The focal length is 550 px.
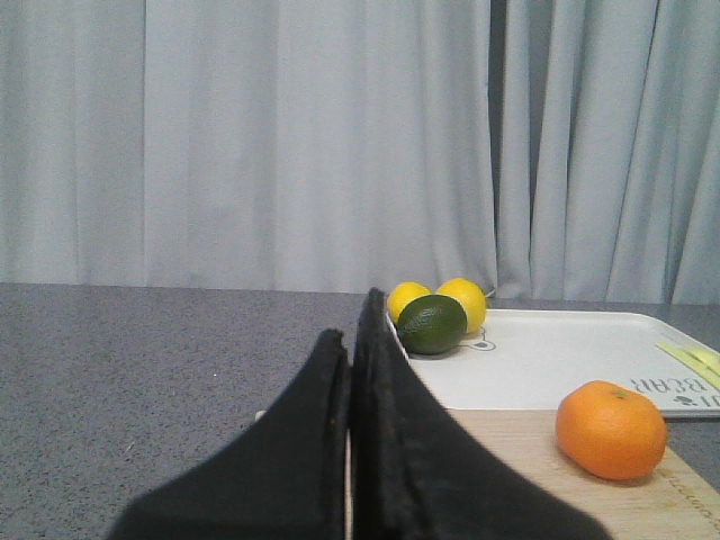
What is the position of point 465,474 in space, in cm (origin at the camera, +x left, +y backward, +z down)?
(-1.3, -6.8, 2.8)

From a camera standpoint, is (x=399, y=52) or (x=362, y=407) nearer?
(x=362, y=407)

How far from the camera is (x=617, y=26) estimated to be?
2.490 ft

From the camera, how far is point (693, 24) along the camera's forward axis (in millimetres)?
778

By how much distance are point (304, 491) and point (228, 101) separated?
0.744m

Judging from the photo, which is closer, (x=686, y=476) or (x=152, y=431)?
(x=686, y=476)

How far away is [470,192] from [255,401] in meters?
0.461

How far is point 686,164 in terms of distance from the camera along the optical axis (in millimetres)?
827

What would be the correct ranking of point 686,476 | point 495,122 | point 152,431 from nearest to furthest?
1. point 686,476
2. point 152,431
3. point 495,122

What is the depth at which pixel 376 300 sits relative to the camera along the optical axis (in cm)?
13.7

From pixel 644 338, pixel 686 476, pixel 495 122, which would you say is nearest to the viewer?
pixel 686 476

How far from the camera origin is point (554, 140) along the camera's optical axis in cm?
80.3

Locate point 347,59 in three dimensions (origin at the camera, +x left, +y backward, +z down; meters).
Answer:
(0.019, -0.761, -0.256)

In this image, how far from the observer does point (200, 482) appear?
6.3 cm

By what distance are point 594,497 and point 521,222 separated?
513 millimetres

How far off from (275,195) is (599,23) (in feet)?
1.660

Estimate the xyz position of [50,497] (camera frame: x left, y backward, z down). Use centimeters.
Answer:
(20.2, -36.2, 16.5)

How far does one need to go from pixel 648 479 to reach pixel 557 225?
1.635 ft

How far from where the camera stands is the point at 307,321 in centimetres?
71.4

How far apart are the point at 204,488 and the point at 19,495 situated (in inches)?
15.25

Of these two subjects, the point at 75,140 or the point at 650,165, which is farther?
the point at 650,165

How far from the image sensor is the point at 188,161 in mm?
759

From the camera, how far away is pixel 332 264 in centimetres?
82.7
